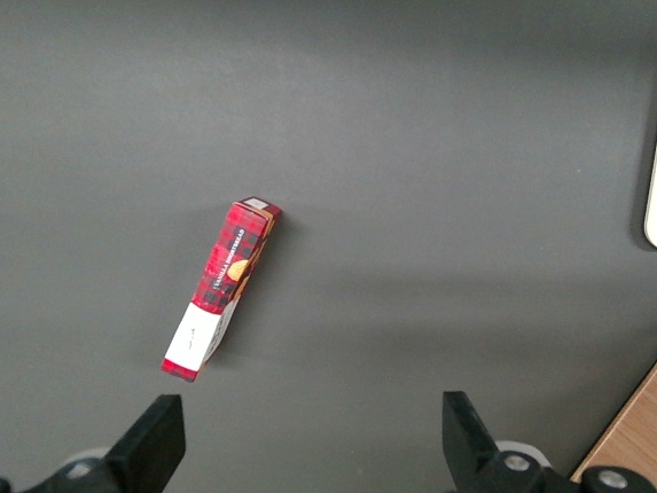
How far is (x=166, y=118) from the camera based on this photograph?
1.795 ft

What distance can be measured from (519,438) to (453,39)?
1.782 ft

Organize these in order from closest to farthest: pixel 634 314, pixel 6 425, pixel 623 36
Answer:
1. pixel 623 36
2. pixel 634 314
3. pixel 6 425

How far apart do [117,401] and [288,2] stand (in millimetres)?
560

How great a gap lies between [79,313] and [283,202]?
306 millimetres

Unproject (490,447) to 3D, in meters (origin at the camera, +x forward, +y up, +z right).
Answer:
(0.104, -0.048, 0.039)

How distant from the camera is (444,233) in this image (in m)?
0.563

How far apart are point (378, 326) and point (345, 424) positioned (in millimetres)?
150

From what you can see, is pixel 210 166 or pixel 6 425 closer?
pixel 210 166

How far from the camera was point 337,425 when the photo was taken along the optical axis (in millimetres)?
610

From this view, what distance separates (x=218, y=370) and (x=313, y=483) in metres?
0.213

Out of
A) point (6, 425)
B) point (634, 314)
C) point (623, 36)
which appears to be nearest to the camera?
point (623, 36)

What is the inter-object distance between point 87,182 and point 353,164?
33.1cm

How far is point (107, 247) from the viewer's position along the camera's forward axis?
573 mm

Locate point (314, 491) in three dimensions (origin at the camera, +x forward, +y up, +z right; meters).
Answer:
(0.627, -0.350, -0.019)

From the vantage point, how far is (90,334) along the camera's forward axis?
1.946 feet

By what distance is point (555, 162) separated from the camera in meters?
0.548

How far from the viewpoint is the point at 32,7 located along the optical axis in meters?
0.531

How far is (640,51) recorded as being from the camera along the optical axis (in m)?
0.528

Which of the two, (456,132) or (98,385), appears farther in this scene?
(98,385)

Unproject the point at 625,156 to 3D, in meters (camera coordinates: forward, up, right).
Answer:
(0.547, 0.114, 0.374)

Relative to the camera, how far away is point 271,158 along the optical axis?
0.553 metres

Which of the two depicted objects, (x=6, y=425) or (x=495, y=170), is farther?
(x=6, y=425)
